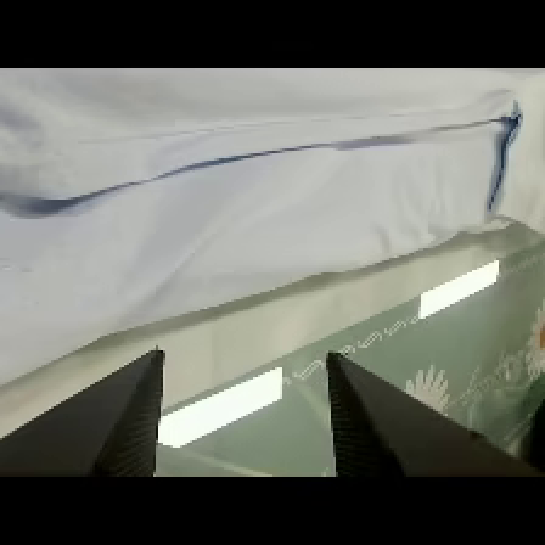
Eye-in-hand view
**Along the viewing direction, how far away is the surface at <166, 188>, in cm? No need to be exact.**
approximately 28 cm

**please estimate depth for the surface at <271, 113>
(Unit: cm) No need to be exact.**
approximately 32 cm

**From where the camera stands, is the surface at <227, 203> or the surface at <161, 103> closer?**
the surface at <161, 103>

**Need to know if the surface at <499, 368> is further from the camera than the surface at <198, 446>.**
yes

